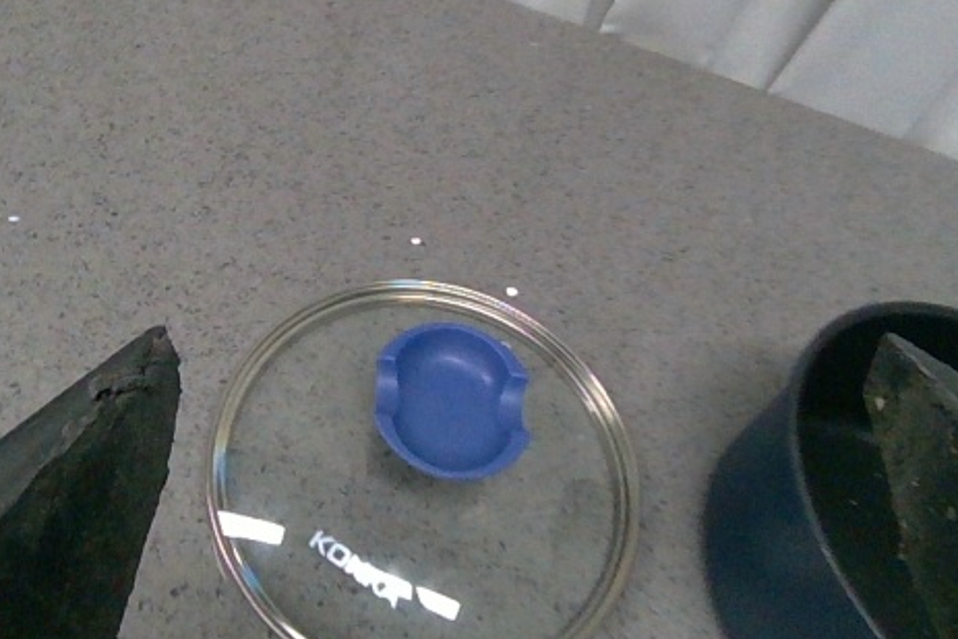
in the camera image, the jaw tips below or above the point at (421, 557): above
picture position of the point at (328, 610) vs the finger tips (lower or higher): lower
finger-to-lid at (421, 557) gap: 226 mm
